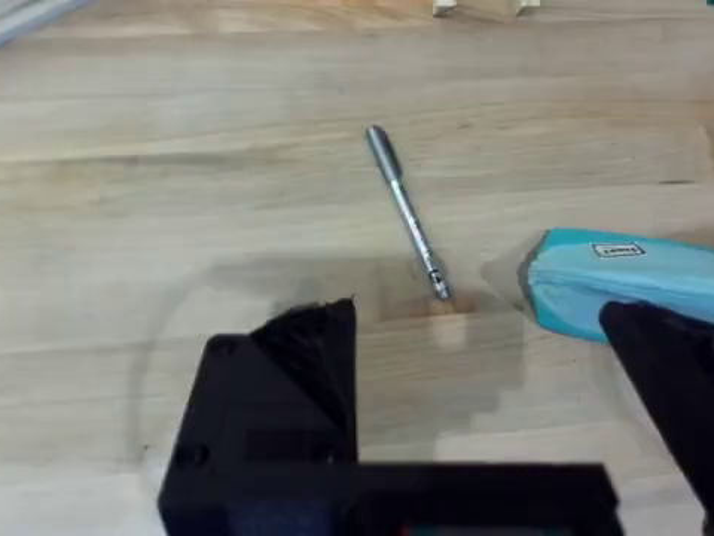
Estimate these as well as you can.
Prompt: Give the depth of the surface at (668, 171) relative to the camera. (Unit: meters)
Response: 0.436m

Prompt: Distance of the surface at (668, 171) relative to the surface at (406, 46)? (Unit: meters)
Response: 0.233m

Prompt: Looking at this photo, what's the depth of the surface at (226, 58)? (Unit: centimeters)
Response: 41.8cm

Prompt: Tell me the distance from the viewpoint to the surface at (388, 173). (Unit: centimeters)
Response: 41.0cm

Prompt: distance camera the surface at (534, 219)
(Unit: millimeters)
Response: 425mm

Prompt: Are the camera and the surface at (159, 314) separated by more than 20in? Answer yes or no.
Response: No

